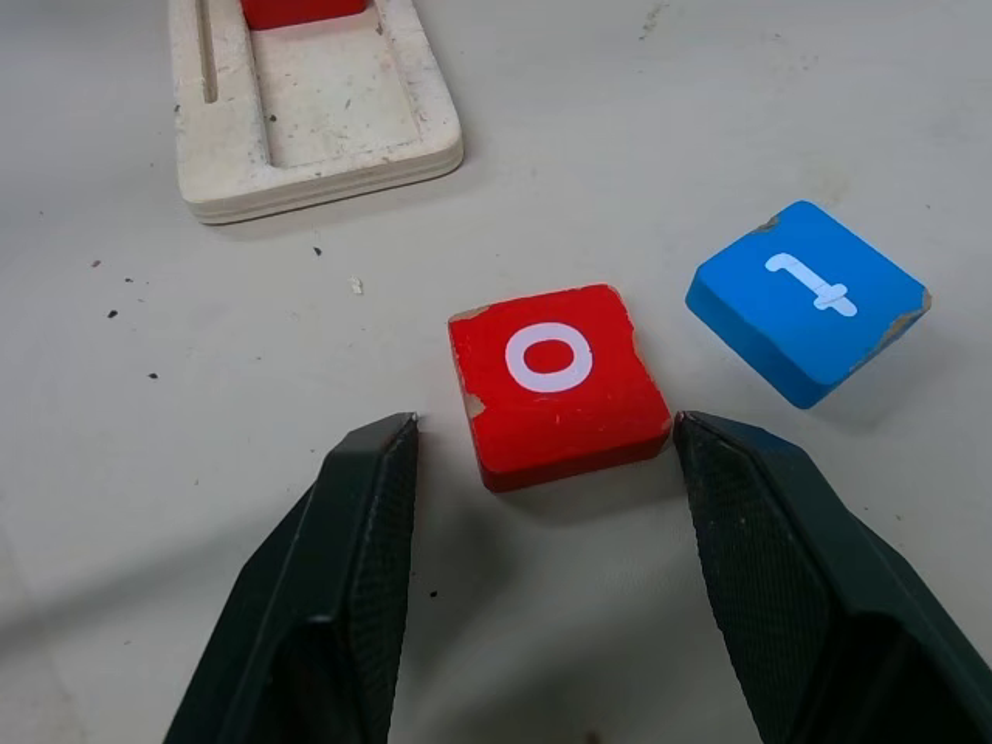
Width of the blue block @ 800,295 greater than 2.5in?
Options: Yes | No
No
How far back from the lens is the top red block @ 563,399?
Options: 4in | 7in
4in
